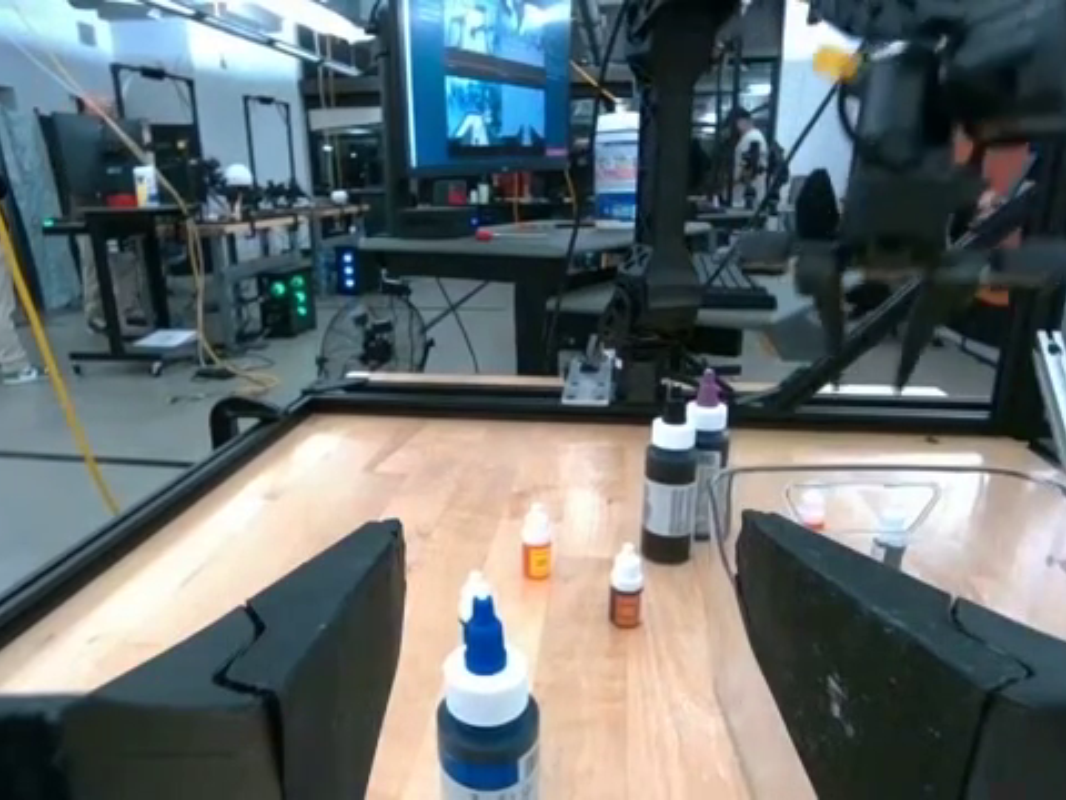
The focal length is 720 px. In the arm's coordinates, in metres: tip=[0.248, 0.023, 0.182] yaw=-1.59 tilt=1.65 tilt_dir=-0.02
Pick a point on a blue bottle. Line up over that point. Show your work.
Blue bottle: pixel (489, 707)
Spot straight below the gripper: below the picture
Error right in the picture ~ -0.015 m
Error up in the picture ~ 0.093 m
Picture right, in the arm's axes = (cos(yaw), sin(yaw)) = (cos(-1.59), sin(-1.59)) = (-0.019, -1.000)
Picture up, in the arm's axes = (-sin(yaw), cos(yaw)) = (1.000, -0.019)
Move = error right * picture right + error up * picture up = -0.015 * (-0.019, -1.000) + 0.093 * (1.000, -0.019) = (0.093, 0.013) m
Goal = tip + move = (0.248, 0.023) + (0.093, 0.013) = (0.341, 0.036) m
Length of the move = sqrt(0.093**2 + 0.013**2) = 0.094 m
Lined up before the move (within 0.02 m)? 0.094 >= 0.02, so no
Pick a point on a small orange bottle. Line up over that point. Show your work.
Small orange bottle: pixel (534, 523)
Spot straight below the gripper: below the picture
Error right in the picture ~ 0.009 m
Error up in the picture ~ 0.332 m
Picture right, in the arm's axes = (cos(yaw), sin(yaw)) = (cos(-1.59), sin(-1.59)) = (-0.019, -1.000)
Picture up, in the arm's axes = (-sin(yaw), cos(yaw)) = (1.000, -0.019)
Move = error right * picture right + error up * picture up = 0.009 * (-0.019, -1.000) + 0.332 * (1.000, -0.019) = (0.332, -0.015) m
Goal = tip + move = (0.248, 0.023) + (0.332, -0.015) = (0.580, 0.008) m
Length of the move = sqrt(0.332**2 + (-0.015)**2) = 0.332 m
Lined up before the move (within 0.02 m)? 0.332 >= 0.02, so no
